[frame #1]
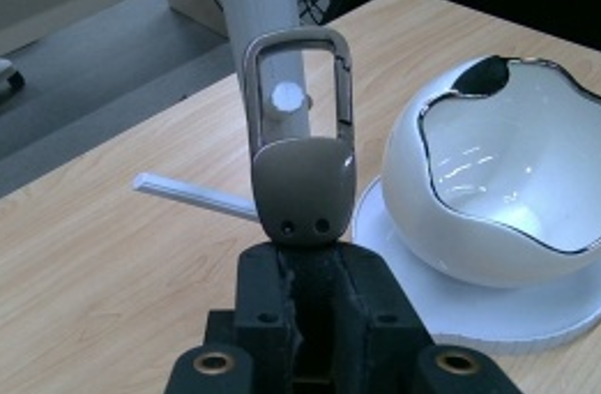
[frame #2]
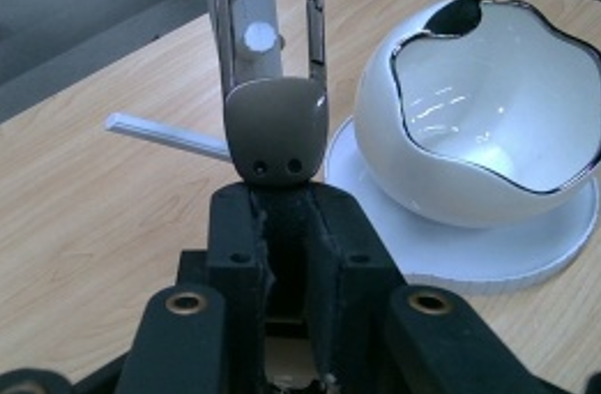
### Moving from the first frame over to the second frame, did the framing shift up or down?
down

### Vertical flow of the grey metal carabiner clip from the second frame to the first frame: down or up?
down

